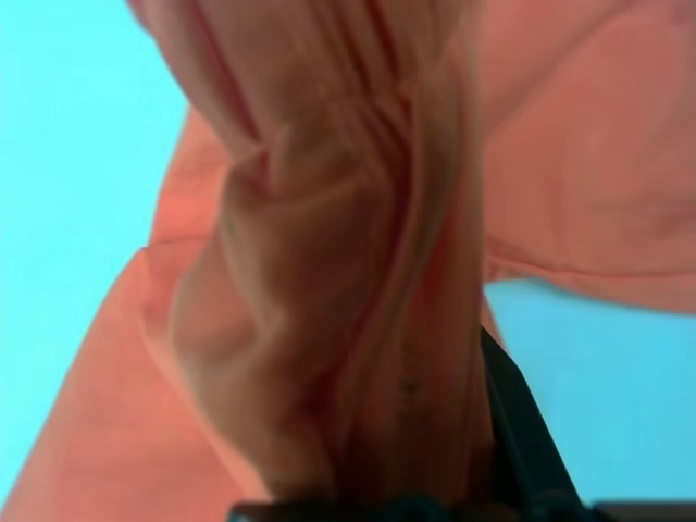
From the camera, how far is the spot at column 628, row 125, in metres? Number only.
0.155
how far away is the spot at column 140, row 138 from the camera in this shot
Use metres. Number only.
0.194
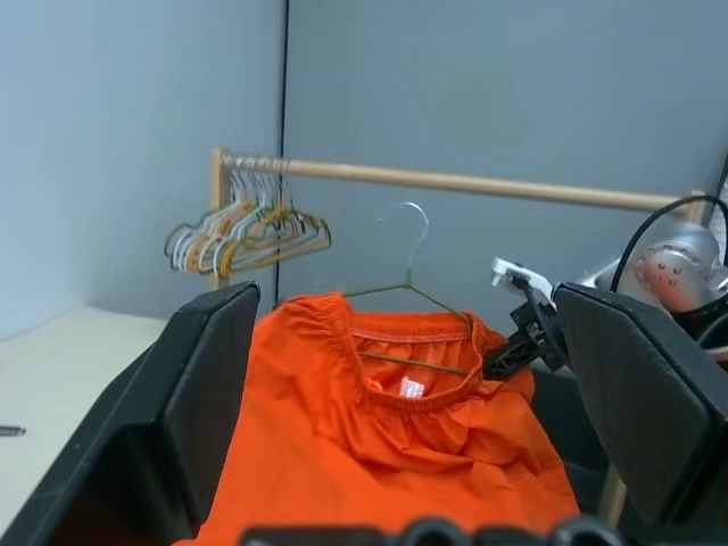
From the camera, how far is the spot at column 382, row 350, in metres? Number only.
0.488
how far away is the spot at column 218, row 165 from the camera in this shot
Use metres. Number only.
0.739
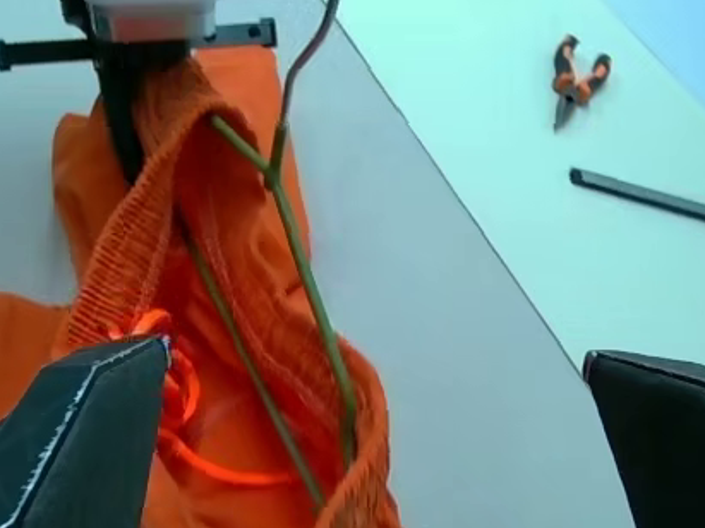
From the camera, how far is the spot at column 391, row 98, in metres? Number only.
0.530
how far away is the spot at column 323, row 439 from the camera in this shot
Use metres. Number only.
0.286
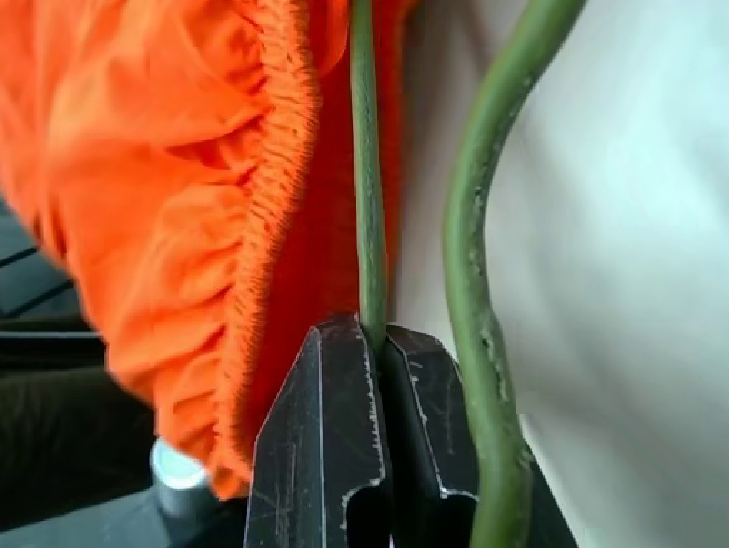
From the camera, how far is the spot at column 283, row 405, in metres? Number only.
0.072
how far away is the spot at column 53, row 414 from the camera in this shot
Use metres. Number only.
0.783
